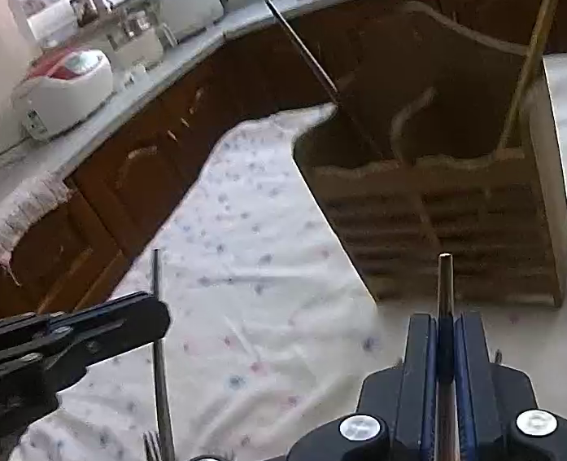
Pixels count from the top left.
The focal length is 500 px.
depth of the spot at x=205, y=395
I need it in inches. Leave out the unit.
14.0
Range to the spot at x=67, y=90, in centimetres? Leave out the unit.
124.5
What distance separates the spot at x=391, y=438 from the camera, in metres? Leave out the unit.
0.076
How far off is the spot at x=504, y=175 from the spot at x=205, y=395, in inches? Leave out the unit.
10.2
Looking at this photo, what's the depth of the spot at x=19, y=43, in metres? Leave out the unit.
1.412
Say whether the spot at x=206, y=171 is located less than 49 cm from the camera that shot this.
No
